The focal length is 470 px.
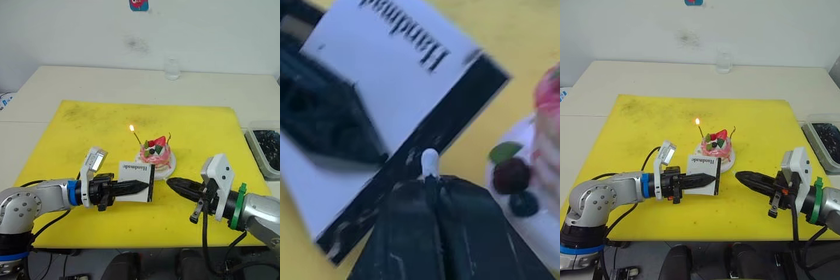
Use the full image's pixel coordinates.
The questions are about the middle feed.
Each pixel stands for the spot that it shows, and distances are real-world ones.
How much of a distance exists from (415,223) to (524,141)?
196 mm

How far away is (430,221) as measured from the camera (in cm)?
7.4

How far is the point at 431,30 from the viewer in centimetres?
15.7

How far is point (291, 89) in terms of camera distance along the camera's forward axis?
17.0cm

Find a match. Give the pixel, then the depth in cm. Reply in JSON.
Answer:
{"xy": [427, 158], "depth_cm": 11.5}

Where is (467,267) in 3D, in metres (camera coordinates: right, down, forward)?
(0.007, 0.018, 0.067)

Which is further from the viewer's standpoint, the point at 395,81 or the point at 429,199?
the point at 395,81

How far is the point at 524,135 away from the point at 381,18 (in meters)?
0.13

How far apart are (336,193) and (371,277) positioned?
0.327 ft

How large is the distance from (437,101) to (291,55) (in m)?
0.07

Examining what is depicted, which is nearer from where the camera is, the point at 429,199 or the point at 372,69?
the point at 429,199

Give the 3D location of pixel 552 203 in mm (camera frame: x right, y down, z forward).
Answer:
(61, 29, 221)

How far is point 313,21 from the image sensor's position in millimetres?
198

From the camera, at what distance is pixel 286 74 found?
0.558 feet

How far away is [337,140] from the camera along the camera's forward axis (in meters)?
0.16

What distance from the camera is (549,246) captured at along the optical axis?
21.4 cm

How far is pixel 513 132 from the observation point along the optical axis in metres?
0.27
